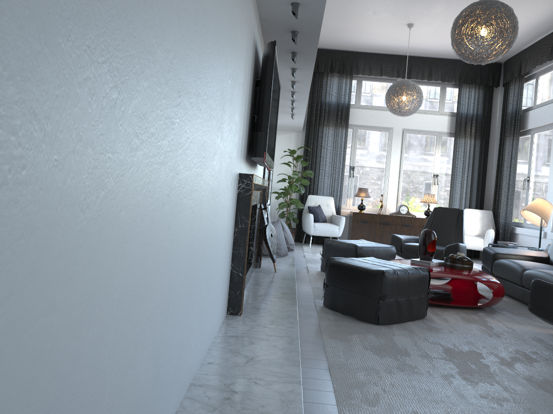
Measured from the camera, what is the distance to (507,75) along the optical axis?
25.0 feet

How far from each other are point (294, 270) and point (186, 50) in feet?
10.6

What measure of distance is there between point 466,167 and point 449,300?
438 cm

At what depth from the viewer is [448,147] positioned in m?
8.14

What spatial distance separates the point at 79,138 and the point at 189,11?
66 centimetres

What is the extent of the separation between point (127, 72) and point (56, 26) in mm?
238

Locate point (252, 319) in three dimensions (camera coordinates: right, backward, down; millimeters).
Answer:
(-127, -2520, 694)

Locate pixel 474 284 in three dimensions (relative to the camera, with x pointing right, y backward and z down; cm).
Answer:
(189, -456, 92)

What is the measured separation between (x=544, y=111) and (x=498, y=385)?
5567 mm

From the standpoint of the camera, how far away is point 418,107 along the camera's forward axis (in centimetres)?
650

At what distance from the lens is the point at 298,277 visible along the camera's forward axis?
474 centimetres

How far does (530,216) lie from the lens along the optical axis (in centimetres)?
570

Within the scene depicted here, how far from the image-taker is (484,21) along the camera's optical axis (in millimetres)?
3683

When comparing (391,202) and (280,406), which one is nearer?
(280,406)

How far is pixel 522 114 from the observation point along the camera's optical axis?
24.1 ft

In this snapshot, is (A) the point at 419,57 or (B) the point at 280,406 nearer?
(B) the point at 280,406

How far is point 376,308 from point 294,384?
1.60 meters

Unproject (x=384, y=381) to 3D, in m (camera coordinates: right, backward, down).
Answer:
(0.50, -2.21, 0.90)

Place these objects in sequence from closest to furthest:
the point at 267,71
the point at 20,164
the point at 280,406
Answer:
the point at 20,164
the point at 280,406
the point at 267,71

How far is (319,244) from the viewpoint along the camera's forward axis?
26.3 ft

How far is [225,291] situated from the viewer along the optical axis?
242 cm

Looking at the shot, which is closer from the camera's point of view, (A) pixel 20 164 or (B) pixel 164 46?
(A) pixel 20 164

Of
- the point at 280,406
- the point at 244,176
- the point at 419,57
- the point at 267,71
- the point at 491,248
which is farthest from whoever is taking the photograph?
the point at 419,57
